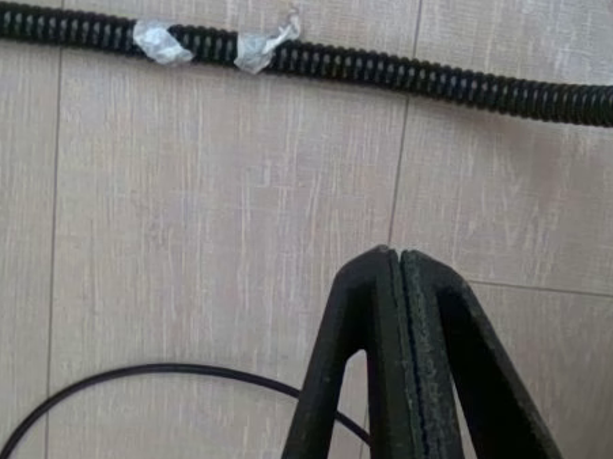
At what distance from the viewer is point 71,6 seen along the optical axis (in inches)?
20.56

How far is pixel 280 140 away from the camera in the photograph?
21.28 inches

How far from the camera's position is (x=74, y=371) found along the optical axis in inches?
22.15

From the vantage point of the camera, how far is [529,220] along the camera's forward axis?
554 millimetres

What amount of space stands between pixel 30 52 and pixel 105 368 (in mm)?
197

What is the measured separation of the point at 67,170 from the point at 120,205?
0.04m

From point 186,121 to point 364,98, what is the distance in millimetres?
107

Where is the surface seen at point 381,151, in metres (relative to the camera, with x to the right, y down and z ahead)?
(0.045, -0.046, 0.543)

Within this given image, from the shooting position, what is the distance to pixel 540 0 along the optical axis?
20.90 inches

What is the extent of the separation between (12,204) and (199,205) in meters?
0.11

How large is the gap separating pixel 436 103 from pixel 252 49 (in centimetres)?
11.6

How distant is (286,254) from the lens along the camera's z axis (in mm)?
553

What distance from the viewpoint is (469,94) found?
50.8 cm

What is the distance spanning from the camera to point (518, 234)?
0.56m

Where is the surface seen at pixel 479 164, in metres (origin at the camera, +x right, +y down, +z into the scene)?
(0.106, -0.038, 0.547)

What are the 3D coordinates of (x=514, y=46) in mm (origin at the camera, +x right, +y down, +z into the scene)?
(123, -107, 535)

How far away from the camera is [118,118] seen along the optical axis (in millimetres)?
535

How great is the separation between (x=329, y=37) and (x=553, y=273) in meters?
0.20
